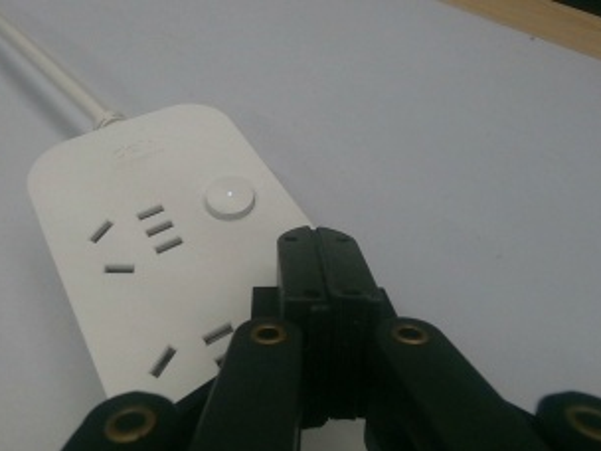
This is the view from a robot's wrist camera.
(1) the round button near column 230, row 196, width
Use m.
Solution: Approximately 0.014m.
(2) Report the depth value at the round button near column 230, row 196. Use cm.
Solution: Approximately 12.5cm.
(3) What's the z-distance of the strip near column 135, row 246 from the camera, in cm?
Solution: Approximately 11.6cm.
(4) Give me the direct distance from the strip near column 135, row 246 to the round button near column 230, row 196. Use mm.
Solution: Approximately 30mm.
